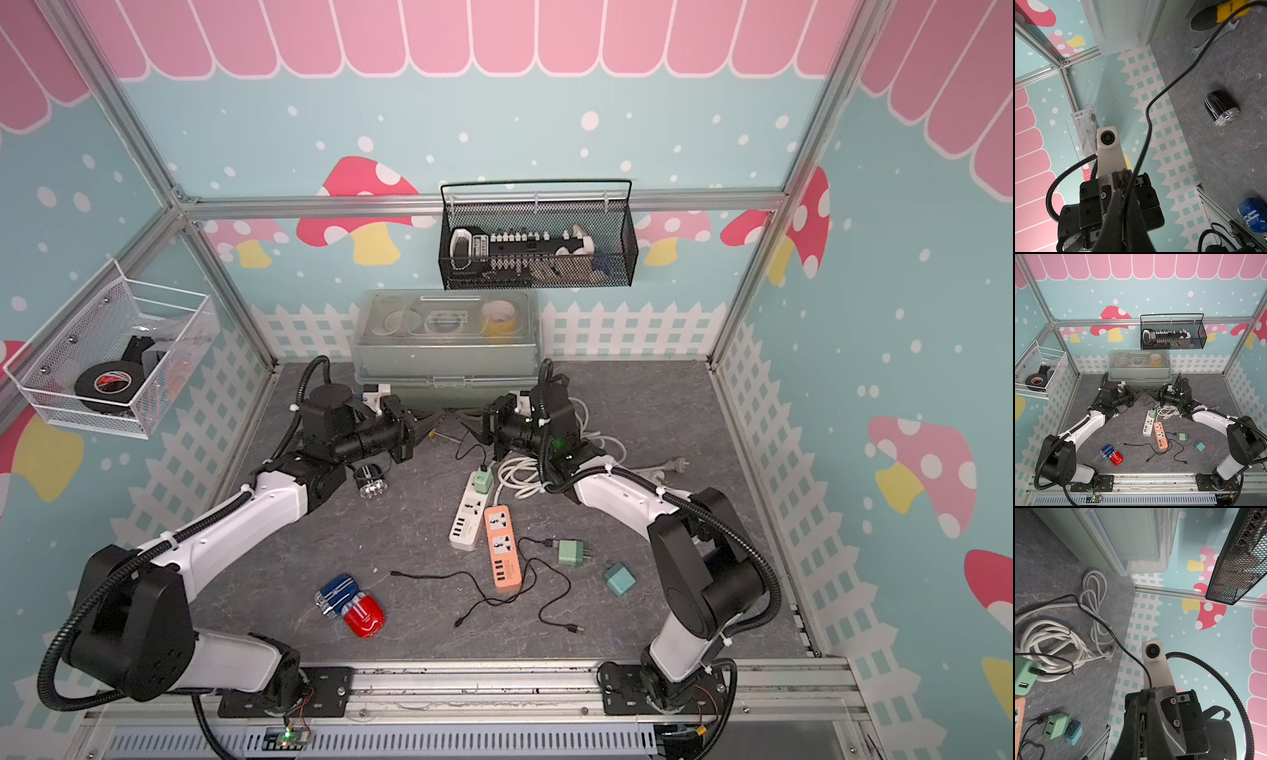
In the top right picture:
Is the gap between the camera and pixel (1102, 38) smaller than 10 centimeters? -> no
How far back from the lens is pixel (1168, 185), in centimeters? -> Maybe 71 centimeters.
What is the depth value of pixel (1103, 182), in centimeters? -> Close to 18 centimeters.
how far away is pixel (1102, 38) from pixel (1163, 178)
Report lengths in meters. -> About 0.62 meters apart.
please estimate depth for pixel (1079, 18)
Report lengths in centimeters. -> I'd say 46 centimeters.
